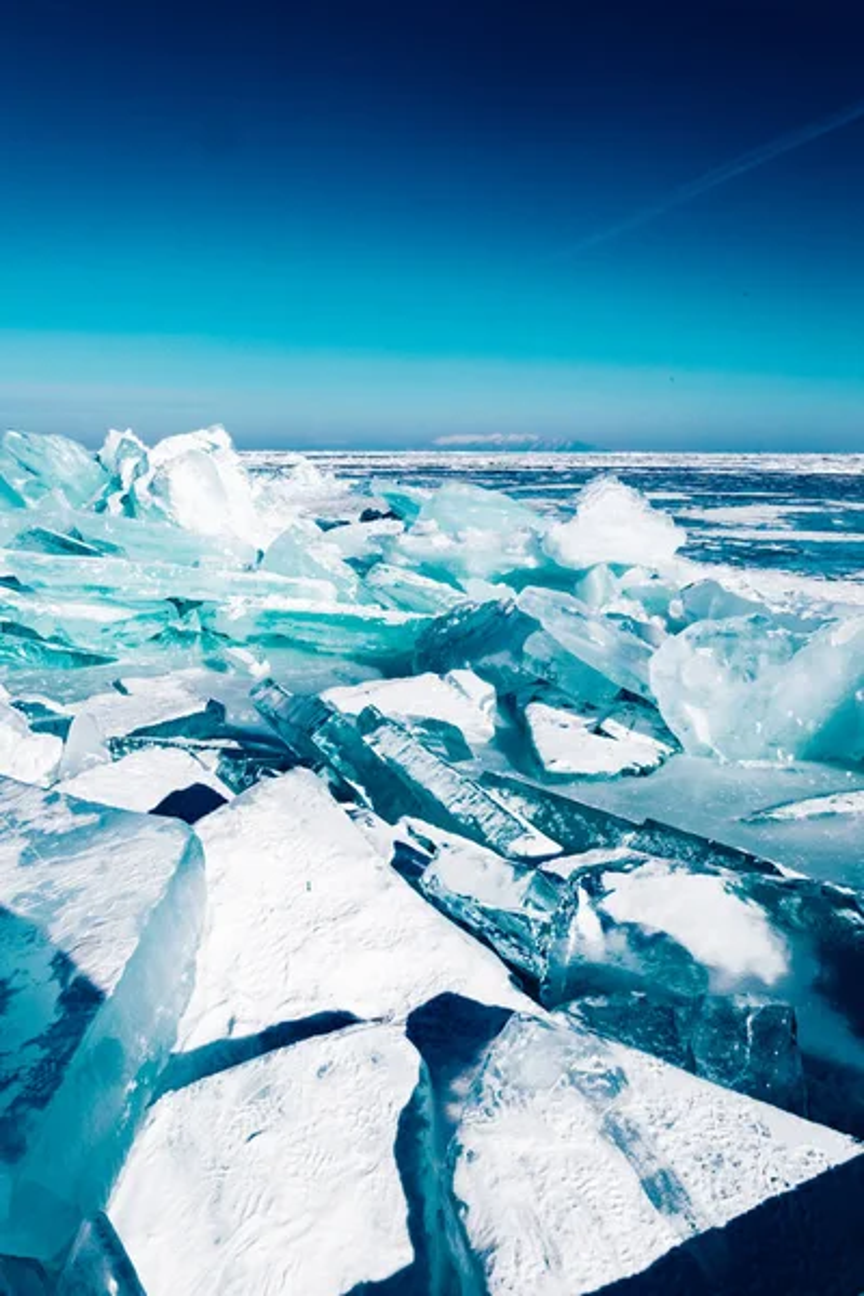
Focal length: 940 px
Q1. At what distance from the camera does the broken ice fragment at x=318, y=921 appear? Roughly is fine.
A1. 6 feet

